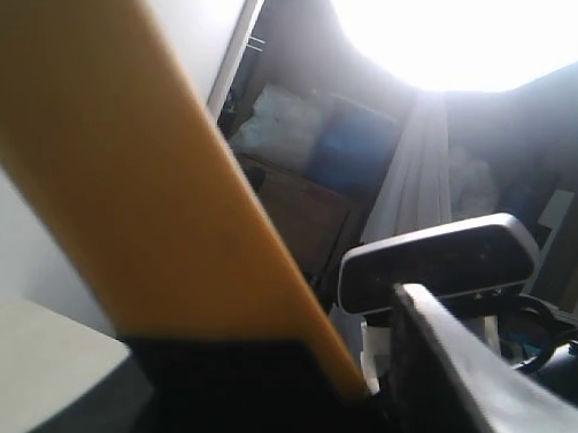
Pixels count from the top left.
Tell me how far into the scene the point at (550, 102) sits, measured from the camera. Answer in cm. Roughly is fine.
roughly 324 cm
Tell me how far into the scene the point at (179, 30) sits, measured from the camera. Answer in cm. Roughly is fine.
roughly 106 cm
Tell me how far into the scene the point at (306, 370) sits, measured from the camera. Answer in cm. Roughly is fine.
roughly 8 cm
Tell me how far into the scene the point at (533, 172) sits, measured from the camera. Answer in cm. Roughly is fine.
roughly 330 cm
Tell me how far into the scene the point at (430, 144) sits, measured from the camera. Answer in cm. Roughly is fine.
roughly 220 cm
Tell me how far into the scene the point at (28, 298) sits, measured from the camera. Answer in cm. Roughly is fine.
roughly 91 cm
